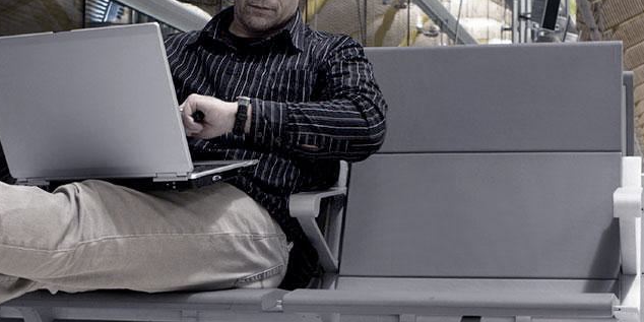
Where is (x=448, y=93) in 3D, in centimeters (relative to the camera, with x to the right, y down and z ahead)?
(33, -17, 310)

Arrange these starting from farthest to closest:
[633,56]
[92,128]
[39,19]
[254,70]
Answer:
[633,56], [39,19], [254,70], [92,128]

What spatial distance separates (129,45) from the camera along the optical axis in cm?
228

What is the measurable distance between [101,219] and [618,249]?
129cm

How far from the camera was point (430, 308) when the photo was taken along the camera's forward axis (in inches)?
92.6

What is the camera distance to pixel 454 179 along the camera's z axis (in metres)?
3.07

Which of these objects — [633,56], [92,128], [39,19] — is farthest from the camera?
[633,56]

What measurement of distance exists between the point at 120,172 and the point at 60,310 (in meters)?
0.46

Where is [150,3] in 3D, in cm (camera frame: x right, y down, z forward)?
(-107, -99, 745)

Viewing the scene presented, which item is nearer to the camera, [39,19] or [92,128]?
[92,128]

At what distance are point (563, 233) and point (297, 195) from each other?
0.71 metres

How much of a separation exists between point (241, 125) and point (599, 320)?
87cm

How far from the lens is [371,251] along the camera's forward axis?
3.08 metres

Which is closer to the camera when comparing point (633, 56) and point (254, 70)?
point (254, 70)

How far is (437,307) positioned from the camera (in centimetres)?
235

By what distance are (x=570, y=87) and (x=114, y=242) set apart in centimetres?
128

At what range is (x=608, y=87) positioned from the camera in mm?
2974

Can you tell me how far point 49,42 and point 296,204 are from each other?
656 mm

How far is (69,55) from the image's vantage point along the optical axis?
2.36m

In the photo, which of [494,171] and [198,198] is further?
[494,171]

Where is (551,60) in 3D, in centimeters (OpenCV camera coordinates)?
(58, -25, 302)

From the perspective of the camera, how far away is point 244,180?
2735 mm

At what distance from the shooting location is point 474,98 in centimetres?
309
